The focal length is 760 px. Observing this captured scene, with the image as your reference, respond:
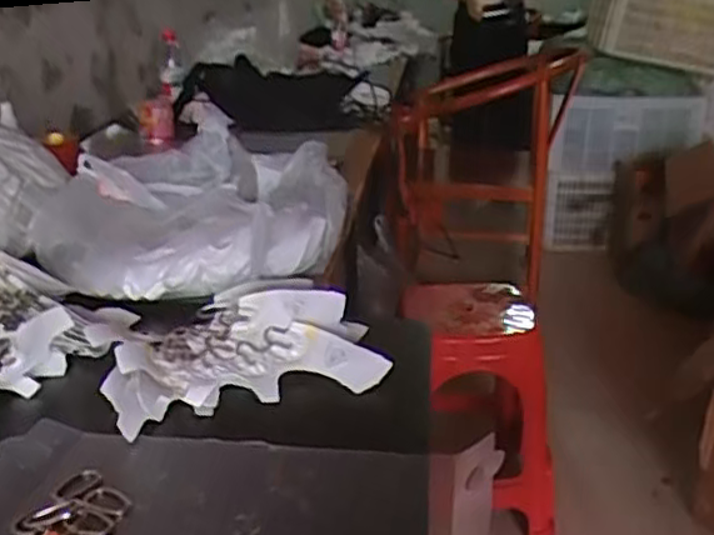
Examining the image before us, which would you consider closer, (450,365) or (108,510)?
(108,510)

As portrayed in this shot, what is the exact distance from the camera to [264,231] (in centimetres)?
77.4

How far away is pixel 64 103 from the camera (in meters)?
1.522

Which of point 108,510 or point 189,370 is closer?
point 108,510

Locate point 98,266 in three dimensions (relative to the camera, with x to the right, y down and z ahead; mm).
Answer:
(-255, -1, 768)

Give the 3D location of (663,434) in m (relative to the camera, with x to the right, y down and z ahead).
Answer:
(0.650, 0.355, 1.589)

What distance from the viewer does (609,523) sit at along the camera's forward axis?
4.949ft

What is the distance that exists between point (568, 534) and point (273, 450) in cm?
114.2

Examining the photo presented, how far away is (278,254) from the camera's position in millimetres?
810

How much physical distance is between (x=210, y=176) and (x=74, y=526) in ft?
1.805

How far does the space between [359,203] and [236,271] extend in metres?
1.258

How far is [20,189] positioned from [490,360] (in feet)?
2.919

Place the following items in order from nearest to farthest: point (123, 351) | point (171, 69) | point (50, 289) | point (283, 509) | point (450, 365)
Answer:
point (283, 509) < point (123, 351) < point (50, 289) < point (450, 365) < point (171, 69)

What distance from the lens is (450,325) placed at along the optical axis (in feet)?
4.897

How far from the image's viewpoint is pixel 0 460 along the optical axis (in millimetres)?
518

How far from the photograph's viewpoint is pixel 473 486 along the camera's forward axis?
479 mm

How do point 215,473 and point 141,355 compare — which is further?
point 141,355

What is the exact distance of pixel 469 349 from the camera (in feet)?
4.722

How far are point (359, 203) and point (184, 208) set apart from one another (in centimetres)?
117.3

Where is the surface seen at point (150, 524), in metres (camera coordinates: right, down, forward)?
(-0.126, 0.157, 0.473)

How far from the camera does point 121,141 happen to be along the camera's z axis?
1527 mm

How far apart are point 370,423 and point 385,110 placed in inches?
50.89

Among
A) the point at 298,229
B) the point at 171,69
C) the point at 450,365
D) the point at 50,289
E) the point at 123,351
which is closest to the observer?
the point at 123,351
